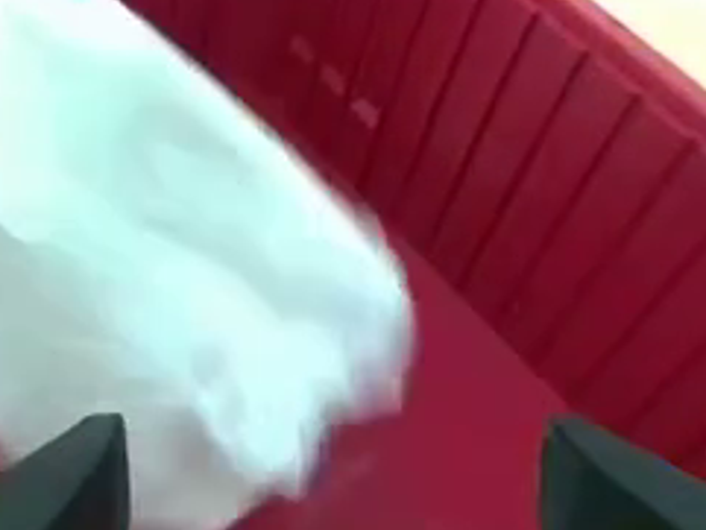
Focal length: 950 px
please estimate depth for point (x=634, y=417)
(Unit: mm) Roughly is fine.
523
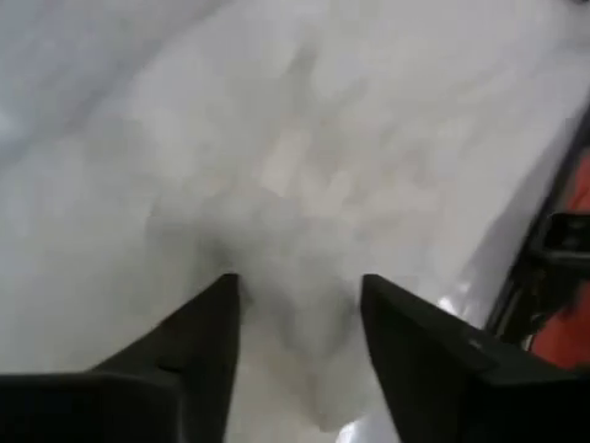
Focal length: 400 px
please estimate depth for point (x=414, y=247)
(Unit: mm) Roughly is fine.
249
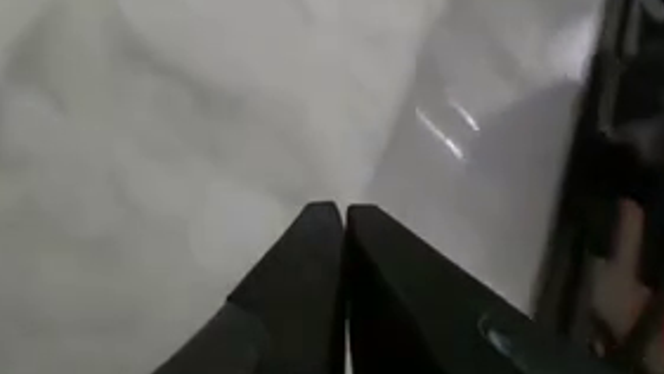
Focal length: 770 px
please estimate depth for point (x=504, y=344)
(Unit: mm) Roughly is fine.
69
